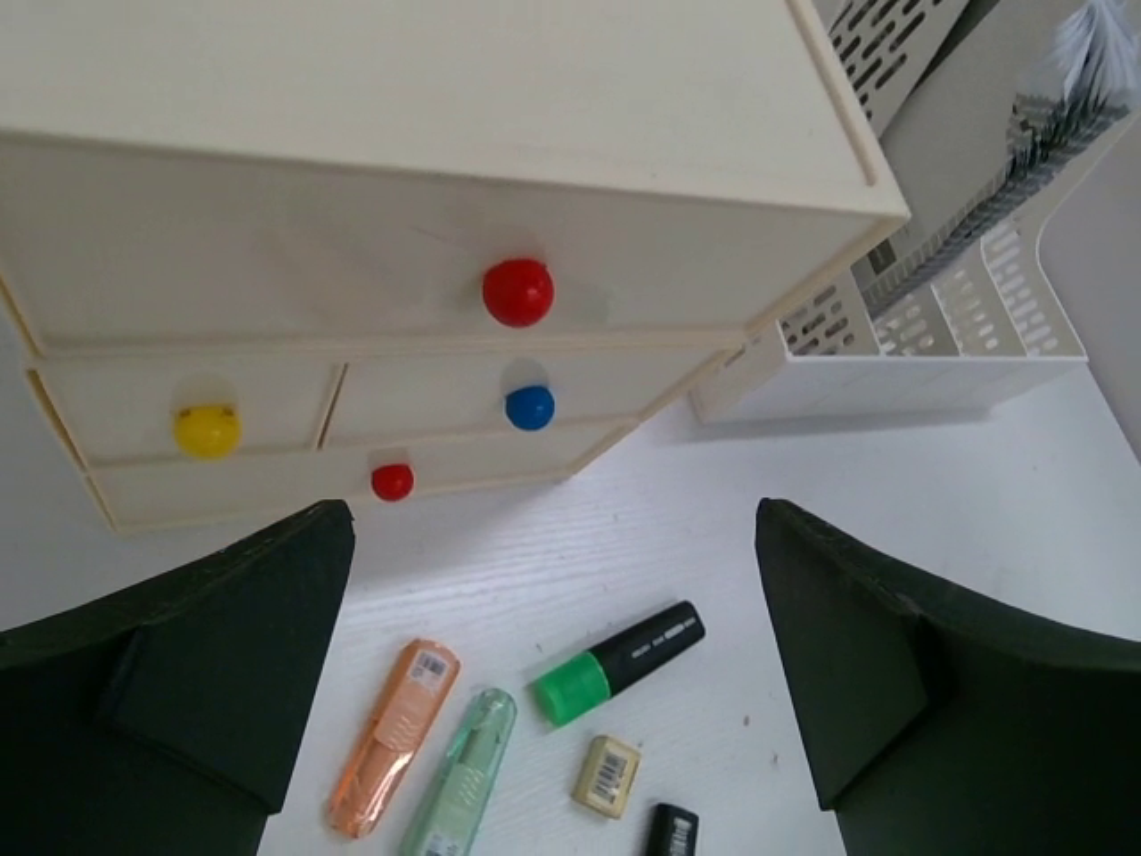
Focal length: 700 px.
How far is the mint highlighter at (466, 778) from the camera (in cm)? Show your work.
Real span ≈ 2.5 cm
Edge pixels: (441, 766), (490, 791)
Apparent span = sqrt((490 - 441)^2 + (791 - 766)^2) = 55 px
Distance from the camera = focal length * real span / apparent span = 700 * 2.5 / 55 = 31.8 cm
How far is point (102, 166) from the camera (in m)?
0.118
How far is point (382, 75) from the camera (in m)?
0.143
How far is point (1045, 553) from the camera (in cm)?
57.0
